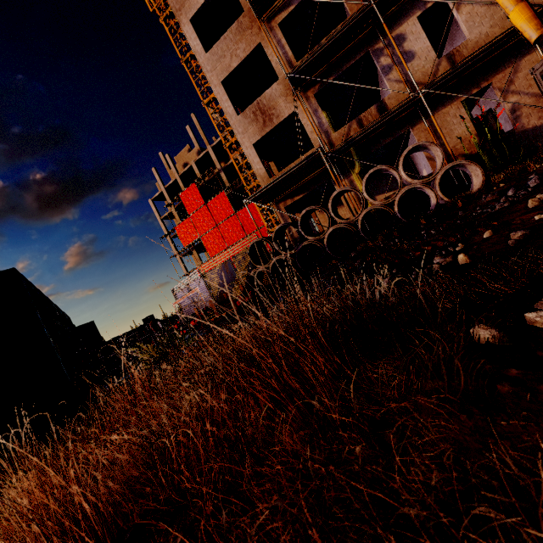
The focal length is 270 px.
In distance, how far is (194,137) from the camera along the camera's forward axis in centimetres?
4897

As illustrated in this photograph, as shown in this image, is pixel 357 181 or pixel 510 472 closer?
pixel 510 472

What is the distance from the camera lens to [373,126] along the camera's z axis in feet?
36.9

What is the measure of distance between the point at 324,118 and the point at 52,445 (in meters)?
15.2

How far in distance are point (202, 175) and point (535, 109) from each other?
39778mm

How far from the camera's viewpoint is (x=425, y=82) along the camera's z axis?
1165 centimetres

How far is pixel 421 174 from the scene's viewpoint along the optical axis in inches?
725

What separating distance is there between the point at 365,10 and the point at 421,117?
185 inches

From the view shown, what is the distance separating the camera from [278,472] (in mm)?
830

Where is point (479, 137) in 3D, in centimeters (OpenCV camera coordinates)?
(864, -554, 1127)

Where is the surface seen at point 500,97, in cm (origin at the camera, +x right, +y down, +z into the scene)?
(896, -683, 1064)

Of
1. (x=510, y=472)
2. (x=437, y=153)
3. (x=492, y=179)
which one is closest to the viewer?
(x=510, y=472)

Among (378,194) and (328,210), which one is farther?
(378,194)

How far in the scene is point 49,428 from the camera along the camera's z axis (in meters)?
2.24

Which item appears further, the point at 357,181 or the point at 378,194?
the point at 378,194

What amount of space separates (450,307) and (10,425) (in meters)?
3.21

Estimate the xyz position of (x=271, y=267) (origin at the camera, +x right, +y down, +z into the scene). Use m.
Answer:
(-0.02, -0.15, 10.83)

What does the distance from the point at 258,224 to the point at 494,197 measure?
3529 centimetres

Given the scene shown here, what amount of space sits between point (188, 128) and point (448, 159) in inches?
1901

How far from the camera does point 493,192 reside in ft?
22.1

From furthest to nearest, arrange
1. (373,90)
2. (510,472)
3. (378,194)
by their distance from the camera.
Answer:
(378,194), (373,90), (510,472)

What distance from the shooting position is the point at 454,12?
1099 cm

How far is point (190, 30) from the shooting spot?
1555 centimetres
